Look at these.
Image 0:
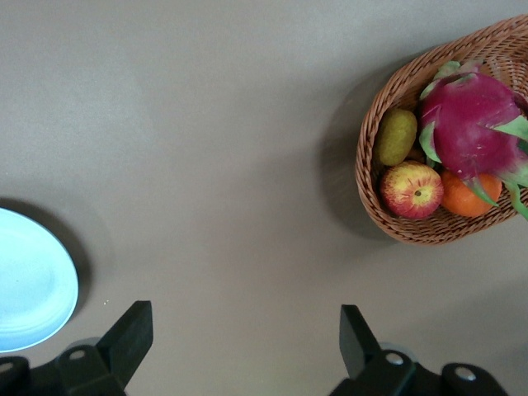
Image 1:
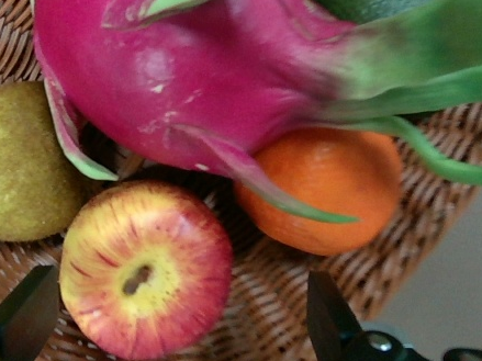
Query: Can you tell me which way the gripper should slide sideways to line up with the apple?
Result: Left.
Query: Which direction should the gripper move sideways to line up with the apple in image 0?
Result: Right.
